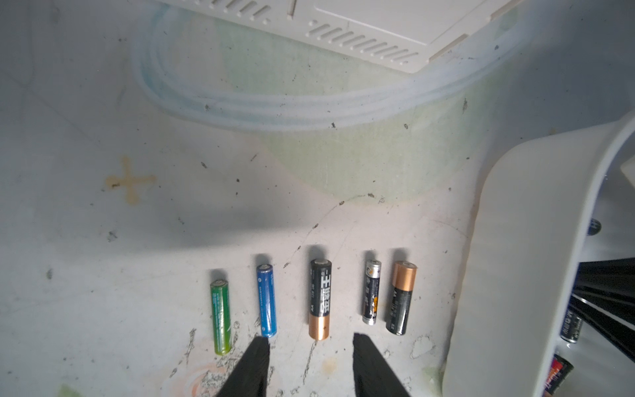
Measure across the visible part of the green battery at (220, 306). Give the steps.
Physical size ≈ 4.5 cm
Opposite edges: (219, 279), (223, 355)
Size in pixels = √((223 − 219)² + (355 − 279)²) = 76 px
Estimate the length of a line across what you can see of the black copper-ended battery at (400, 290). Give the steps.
Physical size ≈ 4.9 cm
Opposite edges: (393, 333), (406, 261)
Size in pixels = √((406 − 393)² + (333 − 261)²) = 73 px
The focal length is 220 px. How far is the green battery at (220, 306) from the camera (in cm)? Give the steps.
Distance from the camera = focal length × physical size / size in pixels = 220 × 4.5 / 76 = 13.0 cm
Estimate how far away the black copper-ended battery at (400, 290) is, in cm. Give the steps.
Distance from the camera = focal length × physical size / size in pixels = 220 × 4.9 / 73 = 14.8 cm
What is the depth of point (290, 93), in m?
0.13
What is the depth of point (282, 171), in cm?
13.7
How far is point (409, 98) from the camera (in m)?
0.14
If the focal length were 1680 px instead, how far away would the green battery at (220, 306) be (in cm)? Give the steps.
Distance from the camera = focal length × physical size / size in pixels = 1680 × 4.5 / 76 = 99.5 cm
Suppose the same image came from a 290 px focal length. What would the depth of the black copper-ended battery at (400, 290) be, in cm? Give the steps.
Distance from the camera = focal length × physical size / size in pixels = 290 × 4.9 / 73 = 19.5 cm
